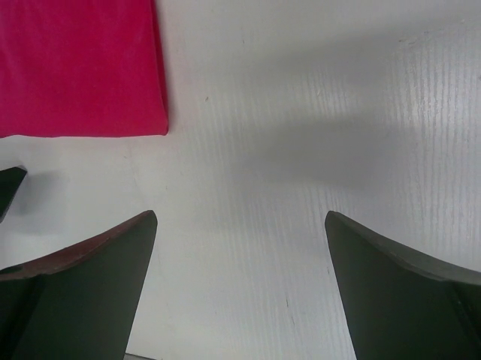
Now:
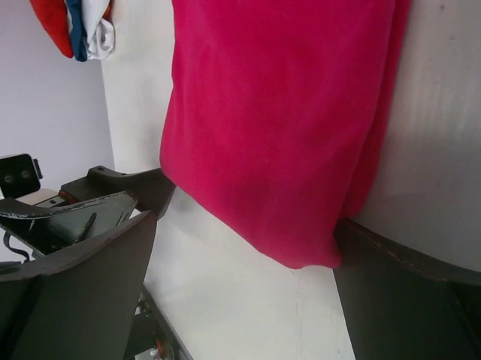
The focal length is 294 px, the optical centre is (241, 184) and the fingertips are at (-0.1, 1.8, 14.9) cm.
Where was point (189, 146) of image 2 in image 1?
[22, 85]
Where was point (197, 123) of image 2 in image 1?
[26, 64]
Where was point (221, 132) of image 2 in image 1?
[51, 63]
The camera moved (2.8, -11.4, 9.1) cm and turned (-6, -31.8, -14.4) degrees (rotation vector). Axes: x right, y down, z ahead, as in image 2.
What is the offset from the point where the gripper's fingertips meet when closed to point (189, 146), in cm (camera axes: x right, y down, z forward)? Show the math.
Match in image 1: (22, 85)
Lens distortion: small
With the camera's turn undone = (22, 85) rotated by (6, 31.8, 14.4) degrees = (239, 45)
Shift in y = 45 - 146 = -101 px
Pixels from centre = 45 - 184 = -139 px
Depth = (focal length · move down - pixels from centre · move ahead) / shift = (294 · (-11.4) - (-139) · 9.1) / (-101) = (-3351.6 - (-1264.9)) / (-101) = -2086.7 / (-101) = 20.7 cm
Right of the camera = (x - centre x) · depth / focal length = (189 - 241) · 20.7 / 294 = -3.7 cm
Down from the camera = (y - centre y) · depth / focal length = (146 - 184) · 20.7 / 294 = -2.7 cm
From the fingertips = (right, down, depth) - fingertips = (-3.7, -2.7, 20.7) - (-0.1, 1.8, 14.9) = (-3.6, -4.5, 5.8) cm
Would the fingertips close on that exact spot? no
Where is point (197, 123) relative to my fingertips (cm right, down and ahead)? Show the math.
Match in image 1: (26, 64)
Lens distortion: small
With the camera's turn undone = (26, 64) rotated by (6, 31.8, 14.4) degrees = (246, 26)
Shift in y = 26 - 123 = -97 px
Pixels from centre = 26 - 184 = -158 px
Depth = (focal length · move down - pixels from centre · move ahead) / shift = (294 · (-11.4) - (-158) · 9.1) / (-97) = (-3351.6 - (-1437.8)) / (-97) = -1913.8 / (-97) = 19.7 cm
Right of the camera = (x - centre x) · depth / focal length = (197 - 241) · 19.7 / 294 = -2.9 cm
Down from the camera = (y - centre y) · depth / focal length = (123 - 184) · 19.7 / 294 = -4.1 cm
From the fingertips = (right, down, depth) - fingertips = (-2.9, -4.1, 19.7) - (-0.1, 1.8, 14.9) = (-2.8, -5.9, 4.8) cm
Would the fingertips close on that exact spot? no
